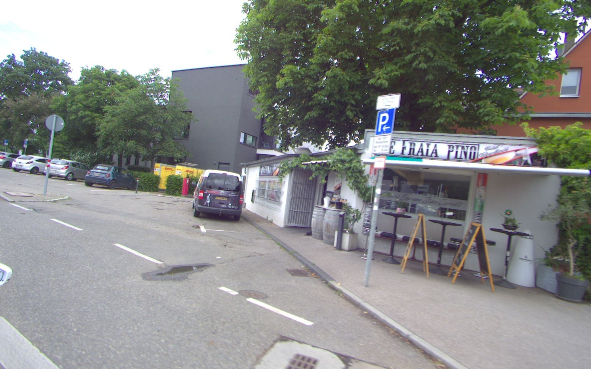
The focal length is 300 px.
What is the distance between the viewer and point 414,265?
730 cm

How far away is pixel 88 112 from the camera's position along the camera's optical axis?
24420 millimetres

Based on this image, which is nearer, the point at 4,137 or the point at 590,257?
the point at 590,257

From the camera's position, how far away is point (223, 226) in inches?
398

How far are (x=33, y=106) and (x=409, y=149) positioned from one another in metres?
36.7

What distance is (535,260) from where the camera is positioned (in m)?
6.89

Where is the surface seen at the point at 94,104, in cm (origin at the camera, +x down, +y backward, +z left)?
(-704, -2499, 1662)

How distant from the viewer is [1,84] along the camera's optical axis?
31947 millimetres

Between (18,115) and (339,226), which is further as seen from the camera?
(18,115)

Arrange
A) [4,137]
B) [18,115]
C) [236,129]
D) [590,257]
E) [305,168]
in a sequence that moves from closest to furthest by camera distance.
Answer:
[590,257], [305,168], [236,129], [18,115], [4,137]

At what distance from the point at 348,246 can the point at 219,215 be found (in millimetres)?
6812

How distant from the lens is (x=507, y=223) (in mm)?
6455

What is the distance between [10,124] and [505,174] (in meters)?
45.6

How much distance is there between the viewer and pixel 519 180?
722 centimetres

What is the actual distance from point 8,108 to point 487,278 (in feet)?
145

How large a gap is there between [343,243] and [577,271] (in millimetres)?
4832

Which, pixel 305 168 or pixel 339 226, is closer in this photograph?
pixel 339 226

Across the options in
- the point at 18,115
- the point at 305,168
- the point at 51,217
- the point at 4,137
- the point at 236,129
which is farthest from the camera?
the point at 4,137

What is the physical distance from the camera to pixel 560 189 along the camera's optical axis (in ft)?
22.6

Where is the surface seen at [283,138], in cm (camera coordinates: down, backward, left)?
(-315, -1815, 82)

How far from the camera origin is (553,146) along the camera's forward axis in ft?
22.1

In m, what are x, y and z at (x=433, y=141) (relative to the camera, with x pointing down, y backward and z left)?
(-1.27, -7.87, -3.54)

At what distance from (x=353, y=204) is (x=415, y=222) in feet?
5.55
